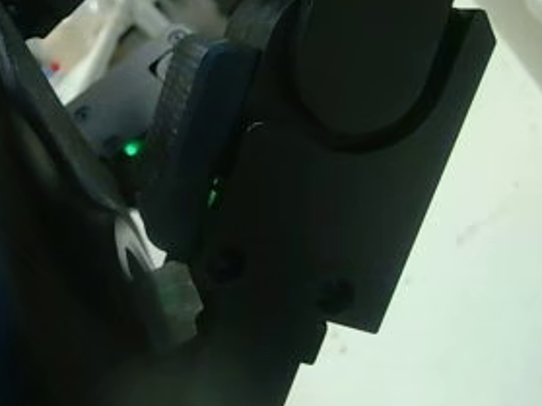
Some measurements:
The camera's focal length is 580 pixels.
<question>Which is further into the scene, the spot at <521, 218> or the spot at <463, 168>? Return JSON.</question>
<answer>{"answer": "spot at <463, 168>"}</answer>
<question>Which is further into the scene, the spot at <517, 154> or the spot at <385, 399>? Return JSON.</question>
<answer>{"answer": "spot at <517, 154>"}</answer>
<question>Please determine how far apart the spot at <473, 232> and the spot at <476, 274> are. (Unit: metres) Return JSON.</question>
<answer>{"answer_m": 0.022}</answer>
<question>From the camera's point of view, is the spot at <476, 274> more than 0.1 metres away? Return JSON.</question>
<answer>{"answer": true}</answer>
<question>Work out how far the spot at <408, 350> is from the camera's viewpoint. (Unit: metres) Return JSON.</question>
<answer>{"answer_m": 0.255}</answer>
